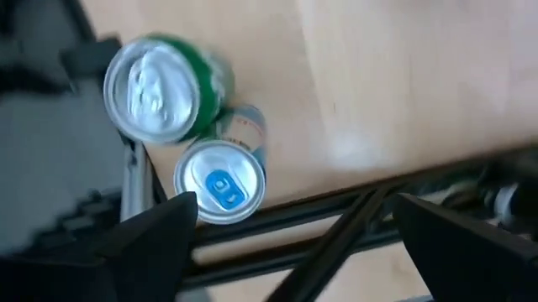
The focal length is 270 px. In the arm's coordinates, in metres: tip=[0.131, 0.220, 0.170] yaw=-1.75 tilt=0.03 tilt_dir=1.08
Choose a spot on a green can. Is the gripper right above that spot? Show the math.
Green can: at (169, 85)
Spot straight below the gripper: (286, 112)
Offset right in the picture ≈ -0.066 m
Offset up in the picture ≈ 0.039 m
Picture right, in the arm's axes = (cos(yaw), sin(yaw)) = (cos(-1.75), sin(-1.75)) = (-0.178, -0.984)
Picture up, in the arm's axes = (-sin(yaw), cos(yaw)) = (0.984, -0.178)
Move = offset right · picture right + offset up · picture up = -0.066 · (-0.178, -0.984) + 0.039 · (0.984, -0.178) = (0.050, 0.058) m
New position = tip + move = (0.131, 0.220) + (0.050, 0.058) = (0.181, 0.278) m
Length of the move = √(0.050² + 0.058²) = 0.077 m
Lined up (within 0.02 m)? 0.077 ≥ 0.02, so no
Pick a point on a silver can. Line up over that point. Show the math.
Silver can: at (219, 172)
Spot straight below the gripper: (286, 112)
Offset right in the picture ≈ -0.040 m
Offset up in the picture ≈ -0.008 m
Picture right, in the arm's axes = (cos(yaw), sin(yaw)) = (cos(-1.75), sin(-1.75)) = (-0.178, -0.984)
Picture up, in the arm's axes = (-sin(yaw), cos(yaw)) = (0.984, -0.178)
Move = offset right · picture right + offset up · picture up = -0.040 · (-0.178, -0.984) + (-0.008) · (0.984, -0.178) = (-0.001, 0.041) m
New position = tip + move = (0.131, 0.220) + (-0.001, 0.041) = (0.130, 0.261) m
Length of the move = √((-0.001)² + 0.041²) = 0.041 m
Lined up before moving (within 0.02 m)? 0.041 ≥ 0.02, so no
